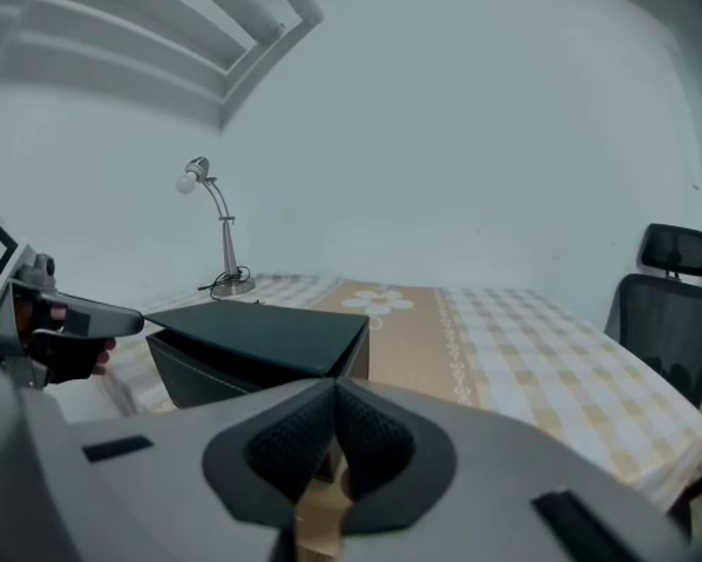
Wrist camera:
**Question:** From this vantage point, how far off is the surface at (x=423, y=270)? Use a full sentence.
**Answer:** From the lens, the surface at (x=423, y=270) is about 0.653 m away.

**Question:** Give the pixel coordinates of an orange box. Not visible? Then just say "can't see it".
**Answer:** can't see it

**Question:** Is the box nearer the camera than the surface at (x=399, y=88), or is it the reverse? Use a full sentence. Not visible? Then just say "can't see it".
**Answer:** In this photo, of the box and the surface at (x=399, y=88), the one closer to the camera is the box.

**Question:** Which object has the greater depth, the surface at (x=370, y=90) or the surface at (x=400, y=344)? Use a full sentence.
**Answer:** Looking at the surface at (x=370, y=90) and the surface at (x=400, y=344), the one further back is the surface at (x=370, y=90).

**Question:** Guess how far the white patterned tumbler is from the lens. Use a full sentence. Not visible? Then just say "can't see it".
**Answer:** can't see it

